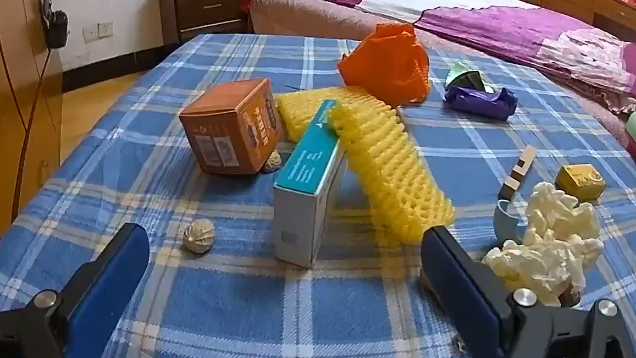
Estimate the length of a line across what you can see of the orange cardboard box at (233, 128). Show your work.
Physical size ≈ 6.0 cm
Endpoints: (187, 137), (277, 121)
Apparent size = √((277 - 187)² + (137 - 121)²) = 91 px
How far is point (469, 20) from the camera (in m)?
0.91
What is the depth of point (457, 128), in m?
0.28
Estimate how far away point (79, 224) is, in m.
0.17
